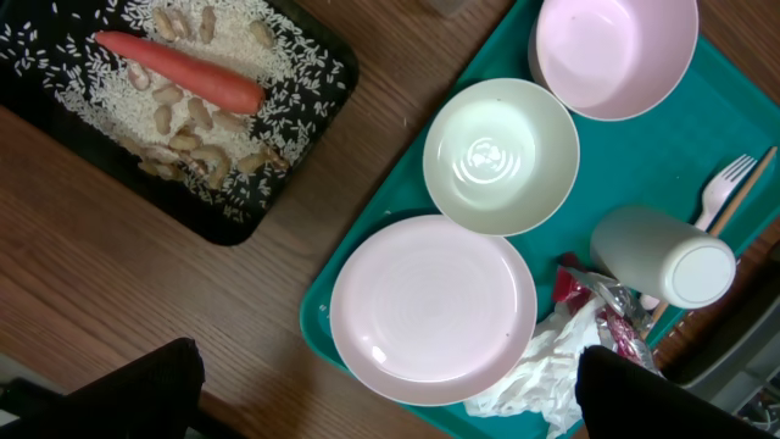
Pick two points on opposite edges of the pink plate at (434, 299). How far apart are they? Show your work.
True size ≈ 18.4 cm
Edge pixels: (338, 279), (525, 346)
Apparent size = √((525 − 338)² + (346 − 279)²) = 199 px
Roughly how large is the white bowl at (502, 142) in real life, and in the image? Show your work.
True size ≈ 11.8 cm
Edge pixels: (500, 79), (500, 234)
Apparent size = 234 − 79 = 155 px
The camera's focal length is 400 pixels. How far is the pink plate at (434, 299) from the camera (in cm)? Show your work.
Depth = focal length × true size ÷ apparent size = 400 × 18.4 ÷ 199 = 37.0 cm
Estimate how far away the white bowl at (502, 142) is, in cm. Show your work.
Depth = focal length × true size ÷ apparent size = 400 × 11.8 ÷ 155 = 30.5 cm
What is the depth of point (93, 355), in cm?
37.6
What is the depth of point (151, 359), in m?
0.08
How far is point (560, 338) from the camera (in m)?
0.35
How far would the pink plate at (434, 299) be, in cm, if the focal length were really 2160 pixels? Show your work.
Depth = focal length × true size ÷ apparent size = 2160 × 18.4 ÷ 199 = 199.7 cm
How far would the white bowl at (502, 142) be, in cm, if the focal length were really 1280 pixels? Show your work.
Depth = focal length × true size ÷ apparent size = 1280 × 11.8 ÷ 155 = 97.4 cm
